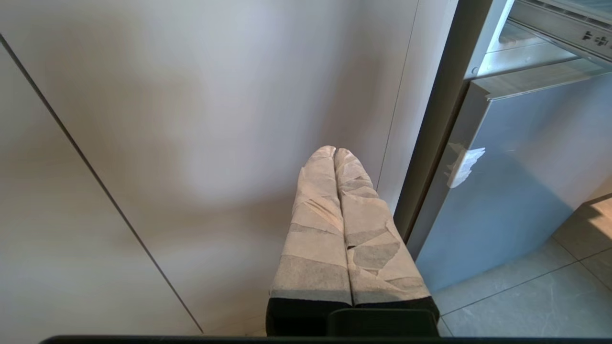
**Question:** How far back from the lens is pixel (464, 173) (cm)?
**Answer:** 56.3 cm

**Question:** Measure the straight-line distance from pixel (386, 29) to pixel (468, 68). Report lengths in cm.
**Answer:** 16.7 cm

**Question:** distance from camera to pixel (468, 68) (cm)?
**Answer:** 48.2 cm

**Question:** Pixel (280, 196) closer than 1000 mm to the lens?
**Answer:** Yes

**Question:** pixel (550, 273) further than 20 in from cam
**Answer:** Yes

